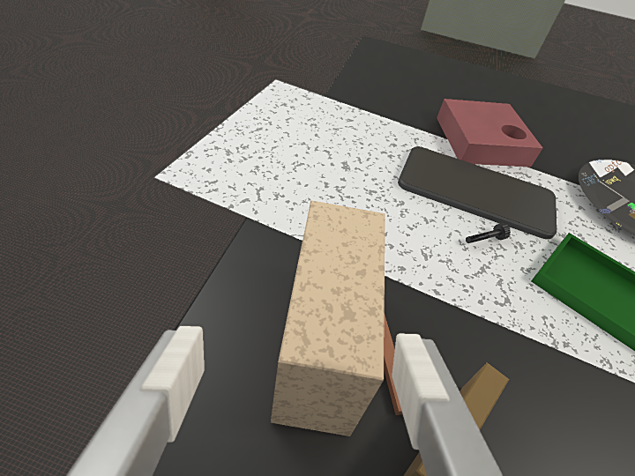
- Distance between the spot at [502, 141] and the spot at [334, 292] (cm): 31.6 centimetres
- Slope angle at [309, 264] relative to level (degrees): 0 deg
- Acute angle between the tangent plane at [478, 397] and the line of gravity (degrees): 90 deg
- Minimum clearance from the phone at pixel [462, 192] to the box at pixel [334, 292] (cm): 12.9 centimetres
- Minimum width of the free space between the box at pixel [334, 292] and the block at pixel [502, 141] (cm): 21.1 centimetres
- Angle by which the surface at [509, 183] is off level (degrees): 0 deg
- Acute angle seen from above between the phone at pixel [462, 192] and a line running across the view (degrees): 22 deg
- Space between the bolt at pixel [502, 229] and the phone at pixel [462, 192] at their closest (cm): 1.1 centimetres
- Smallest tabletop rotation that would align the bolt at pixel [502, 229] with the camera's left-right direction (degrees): 22 deg
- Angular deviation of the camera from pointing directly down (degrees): 43 deg
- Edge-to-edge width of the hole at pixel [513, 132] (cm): 2.8 centimetres
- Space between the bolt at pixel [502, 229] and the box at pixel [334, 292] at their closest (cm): 10.9 centimetres
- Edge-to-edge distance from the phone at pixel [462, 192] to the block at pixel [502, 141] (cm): 0.4 centimetres
